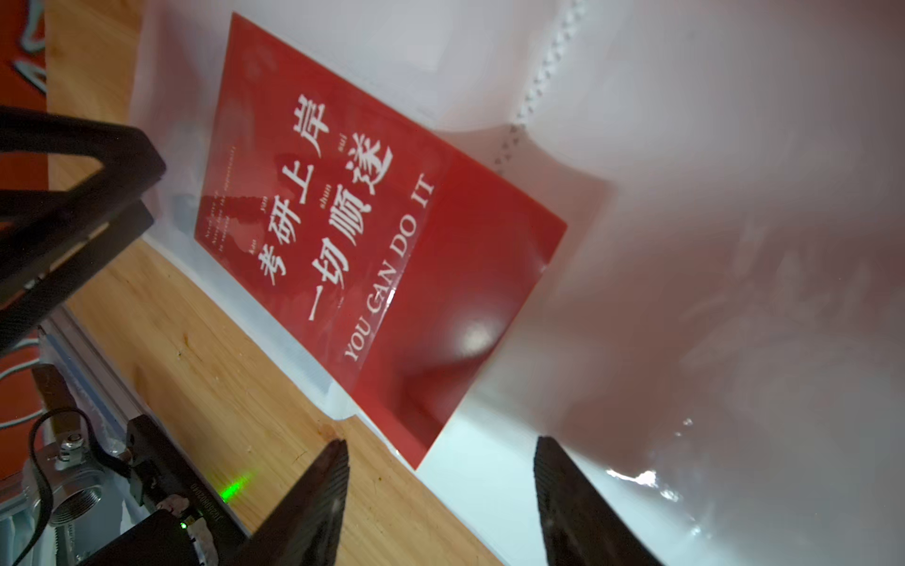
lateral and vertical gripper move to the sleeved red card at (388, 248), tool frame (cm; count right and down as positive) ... [-2.0, -4.7]
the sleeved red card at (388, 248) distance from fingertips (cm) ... 6.5
